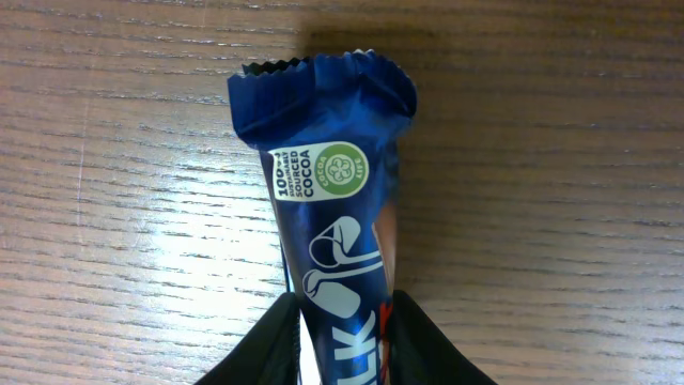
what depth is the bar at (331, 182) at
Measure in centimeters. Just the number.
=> 7
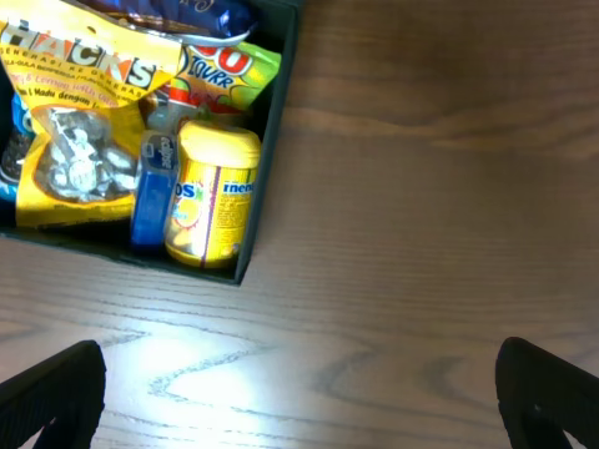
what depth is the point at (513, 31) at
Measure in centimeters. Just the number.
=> 34
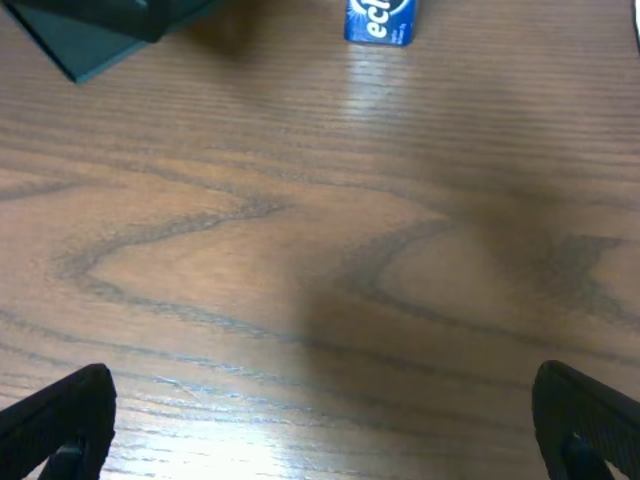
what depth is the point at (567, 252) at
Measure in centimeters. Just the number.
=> 20
